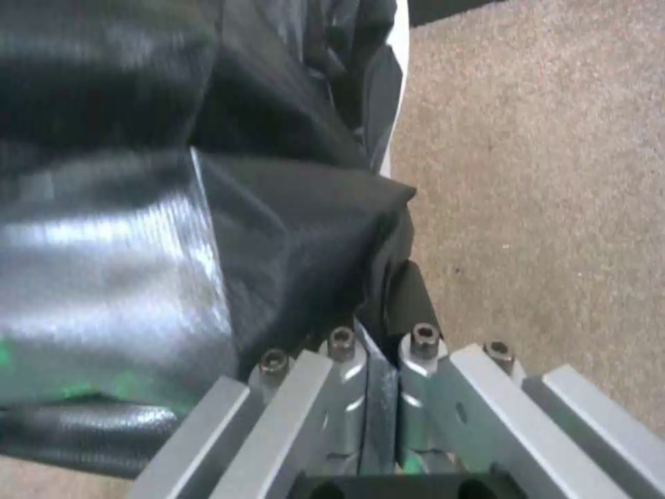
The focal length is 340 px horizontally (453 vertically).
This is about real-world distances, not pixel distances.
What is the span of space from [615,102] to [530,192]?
135mm

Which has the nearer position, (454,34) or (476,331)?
(476,331)

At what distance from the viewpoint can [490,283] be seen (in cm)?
35.9

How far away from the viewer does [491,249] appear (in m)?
0.371

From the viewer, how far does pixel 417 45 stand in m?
0.492

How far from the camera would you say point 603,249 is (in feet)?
1.130

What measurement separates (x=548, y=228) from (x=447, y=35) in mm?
258

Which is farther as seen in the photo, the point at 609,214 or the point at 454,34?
the point at 454,34

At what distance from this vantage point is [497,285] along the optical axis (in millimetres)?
357

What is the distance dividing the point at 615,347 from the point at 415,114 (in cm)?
29.4

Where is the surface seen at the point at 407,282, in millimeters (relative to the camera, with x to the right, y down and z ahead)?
(26, 9, 118)

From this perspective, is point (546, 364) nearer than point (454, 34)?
Yes

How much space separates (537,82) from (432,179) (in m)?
0.167

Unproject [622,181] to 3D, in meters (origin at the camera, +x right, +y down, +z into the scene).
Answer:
(0.313, -0.054, 0.361)

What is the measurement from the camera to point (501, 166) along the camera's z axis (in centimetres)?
40.0

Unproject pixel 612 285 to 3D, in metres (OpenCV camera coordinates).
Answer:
(0.279, 0.028, 0.332)

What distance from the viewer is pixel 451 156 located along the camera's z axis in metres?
0.421

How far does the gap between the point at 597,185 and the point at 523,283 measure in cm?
12.1

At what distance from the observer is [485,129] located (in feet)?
1.382

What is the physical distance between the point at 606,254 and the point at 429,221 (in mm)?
179

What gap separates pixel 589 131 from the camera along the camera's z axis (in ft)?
1.270
